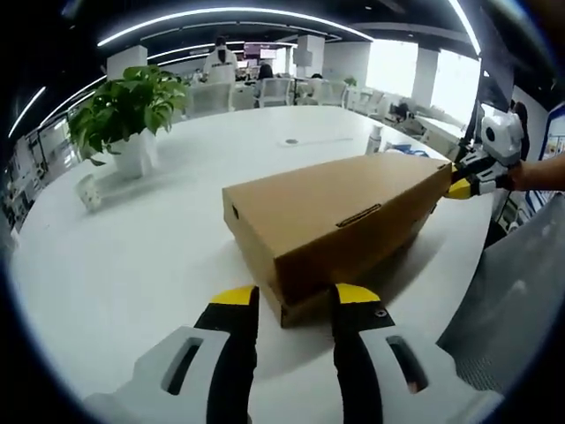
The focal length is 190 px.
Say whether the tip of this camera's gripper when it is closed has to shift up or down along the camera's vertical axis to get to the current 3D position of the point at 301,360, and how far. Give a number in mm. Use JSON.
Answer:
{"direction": "down", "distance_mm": 112}

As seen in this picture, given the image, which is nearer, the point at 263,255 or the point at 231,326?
the point at 231,326

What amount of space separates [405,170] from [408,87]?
5.501 m

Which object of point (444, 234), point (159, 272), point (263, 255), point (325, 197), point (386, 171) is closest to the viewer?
point (263, 255)

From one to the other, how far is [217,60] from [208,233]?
2.718 meters

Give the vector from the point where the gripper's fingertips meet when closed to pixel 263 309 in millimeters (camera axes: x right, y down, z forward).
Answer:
(-29, 70, 66)

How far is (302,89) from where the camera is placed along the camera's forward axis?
3.198m

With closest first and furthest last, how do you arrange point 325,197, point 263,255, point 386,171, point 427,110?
point 263,255 → point 325,197 → point 386,171 → point 427,110

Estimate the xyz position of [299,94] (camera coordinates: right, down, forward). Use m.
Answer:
(0.181, -2.232, 3.337)

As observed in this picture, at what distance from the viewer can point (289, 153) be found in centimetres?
50.1

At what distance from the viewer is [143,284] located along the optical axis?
18.6cm

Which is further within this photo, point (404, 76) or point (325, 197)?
point (404, 76)

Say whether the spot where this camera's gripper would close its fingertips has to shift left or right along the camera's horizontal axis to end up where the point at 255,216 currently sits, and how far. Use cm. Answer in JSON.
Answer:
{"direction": "left", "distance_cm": 2.2}

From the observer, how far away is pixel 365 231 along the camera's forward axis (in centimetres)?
11.4

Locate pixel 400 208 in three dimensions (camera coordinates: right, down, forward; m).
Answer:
(0.088, 0.002, 0.133)

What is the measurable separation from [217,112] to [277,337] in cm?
193.5

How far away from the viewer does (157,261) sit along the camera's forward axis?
21.9 centimetres

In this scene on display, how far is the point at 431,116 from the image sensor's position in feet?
10.652

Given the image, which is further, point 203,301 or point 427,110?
point 427,110

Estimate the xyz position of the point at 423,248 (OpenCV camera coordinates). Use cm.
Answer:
(23.2, 7.6, 26.1)

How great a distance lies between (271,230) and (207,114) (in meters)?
1.906

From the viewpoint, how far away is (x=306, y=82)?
3006mm

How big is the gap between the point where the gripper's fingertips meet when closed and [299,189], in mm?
73

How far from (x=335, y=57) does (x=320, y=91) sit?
161.18 inches

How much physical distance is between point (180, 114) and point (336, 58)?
233.75 inches

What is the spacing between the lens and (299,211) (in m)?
0.125

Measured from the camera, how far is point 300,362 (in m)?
0.143
